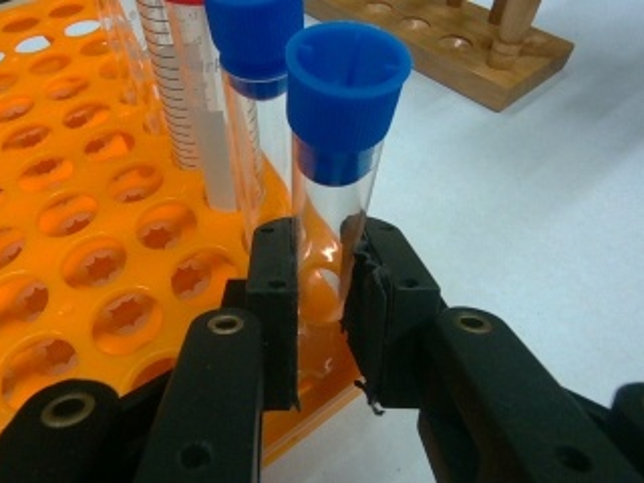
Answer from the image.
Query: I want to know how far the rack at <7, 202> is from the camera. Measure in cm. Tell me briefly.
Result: From the viewpoint of this photo, the rack at <7, 202> is 12.7 centimetres away.
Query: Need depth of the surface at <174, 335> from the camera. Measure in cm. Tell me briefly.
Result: Measured from the camera, the surface at <174, 335> is 10.4 centimetres away.
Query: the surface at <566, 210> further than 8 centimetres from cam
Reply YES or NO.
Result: YES.
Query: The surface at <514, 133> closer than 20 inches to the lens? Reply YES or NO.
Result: YES.
